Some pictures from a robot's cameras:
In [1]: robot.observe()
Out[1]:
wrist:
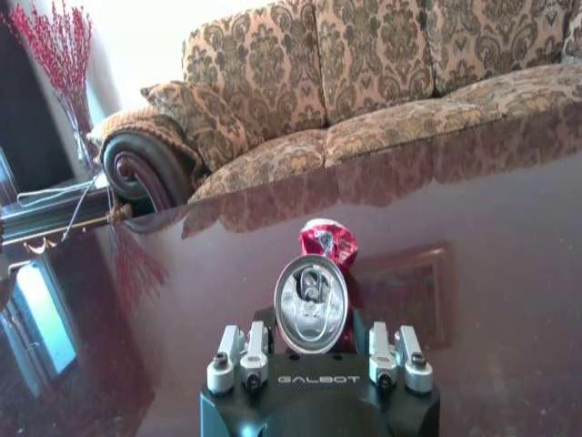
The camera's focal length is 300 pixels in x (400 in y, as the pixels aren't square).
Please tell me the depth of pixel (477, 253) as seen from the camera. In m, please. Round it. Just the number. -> 0.3
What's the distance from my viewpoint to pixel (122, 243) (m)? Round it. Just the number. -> 0.6
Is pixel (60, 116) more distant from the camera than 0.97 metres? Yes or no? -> yes
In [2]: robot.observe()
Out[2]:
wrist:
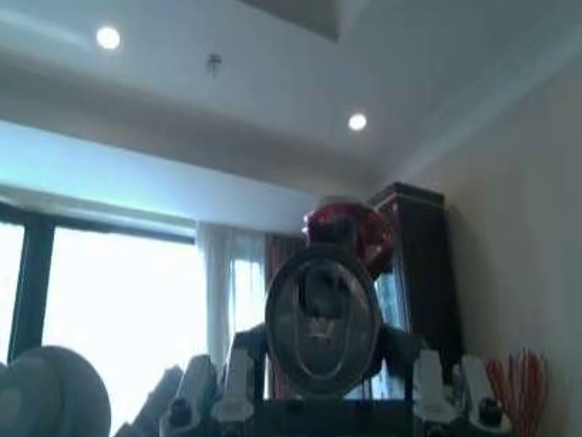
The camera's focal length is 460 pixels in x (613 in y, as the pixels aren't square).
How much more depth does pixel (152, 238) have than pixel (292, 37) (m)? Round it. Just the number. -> 1.7
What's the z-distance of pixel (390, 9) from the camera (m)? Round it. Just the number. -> 2.3
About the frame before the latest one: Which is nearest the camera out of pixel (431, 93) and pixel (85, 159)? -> pixel (431, 93)
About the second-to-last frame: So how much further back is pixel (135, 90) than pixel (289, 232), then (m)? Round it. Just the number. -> 1.5
